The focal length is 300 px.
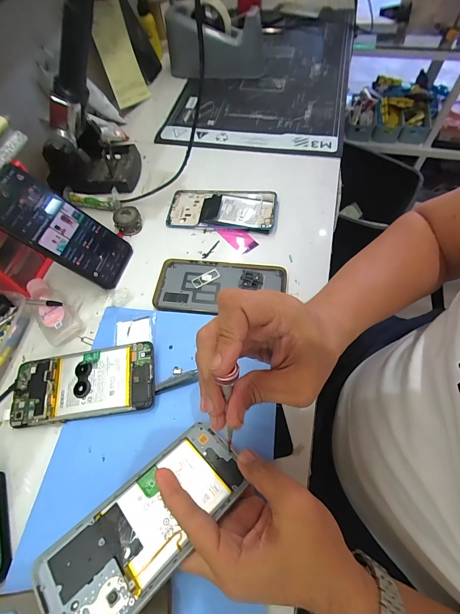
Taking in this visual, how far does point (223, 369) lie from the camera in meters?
0.181

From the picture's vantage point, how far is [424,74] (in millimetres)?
1242

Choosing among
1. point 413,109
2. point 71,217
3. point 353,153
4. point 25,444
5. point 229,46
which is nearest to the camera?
point 25,444

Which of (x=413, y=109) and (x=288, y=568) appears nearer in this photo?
(x=288, y=568)

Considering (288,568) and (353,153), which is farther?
(353,153)

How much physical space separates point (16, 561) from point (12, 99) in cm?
61.4

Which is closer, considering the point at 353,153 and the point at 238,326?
the point at 238,326

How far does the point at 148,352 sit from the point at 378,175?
961mm

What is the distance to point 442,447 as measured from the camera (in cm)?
24.3

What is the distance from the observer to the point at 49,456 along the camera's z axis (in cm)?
31.1

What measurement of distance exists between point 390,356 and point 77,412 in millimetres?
354

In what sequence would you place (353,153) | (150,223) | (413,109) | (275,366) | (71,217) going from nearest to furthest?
(275,366)
(71,217)
(150,223)
(353,153)
(413,109)

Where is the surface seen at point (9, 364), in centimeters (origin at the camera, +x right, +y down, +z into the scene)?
(-27.0, 7.1, 36.2)

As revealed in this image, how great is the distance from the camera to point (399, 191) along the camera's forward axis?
968mm

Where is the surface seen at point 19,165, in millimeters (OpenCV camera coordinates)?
(-252, -170, 355)

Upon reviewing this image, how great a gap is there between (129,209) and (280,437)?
373mm

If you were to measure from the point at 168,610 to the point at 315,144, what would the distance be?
627mm

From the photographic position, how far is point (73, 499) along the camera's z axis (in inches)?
11.04

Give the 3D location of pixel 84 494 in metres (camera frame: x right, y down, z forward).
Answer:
(-0.138, 0.178, 0.281)

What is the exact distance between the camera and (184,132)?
1.865 ft

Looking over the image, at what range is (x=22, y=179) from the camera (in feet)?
1.147

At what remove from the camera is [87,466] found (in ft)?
0.969

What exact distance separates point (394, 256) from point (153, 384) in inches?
11.59
